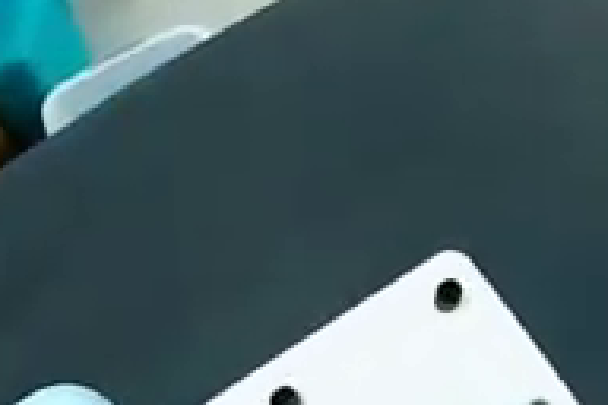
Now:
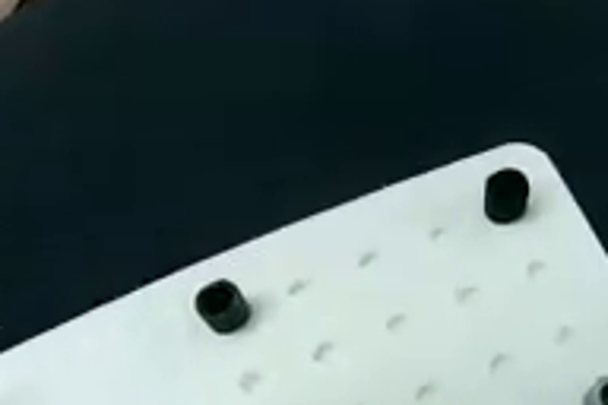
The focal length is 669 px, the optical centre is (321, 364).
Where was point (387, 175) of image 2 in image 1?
[361, 288]
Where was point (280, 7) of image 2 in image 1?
[251, 156]
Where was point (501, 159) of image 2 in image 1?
[440, 270]
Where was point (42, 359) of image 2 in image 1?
out of view
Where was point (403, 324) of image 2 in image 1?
[402, 393]
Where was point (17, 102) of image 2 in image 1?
[52, 256]
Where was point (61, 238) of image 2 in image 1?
[137, 368]
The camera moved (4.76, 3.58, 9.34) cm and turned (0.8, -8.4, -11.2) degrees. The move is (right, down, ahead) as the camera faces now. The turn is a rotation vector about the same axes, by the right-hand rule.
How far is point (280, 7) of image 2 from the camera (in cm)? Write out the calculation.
Match in image 1: (251, 156)
Lens distortion: too large to triangulate
Depth ≈ 22.5 cm
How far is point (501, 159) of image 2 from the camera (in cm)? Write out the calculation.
Match in image 1: (440, 270)
Lens distortion: too large to triangulate
Depth ≈ 17.9 cm
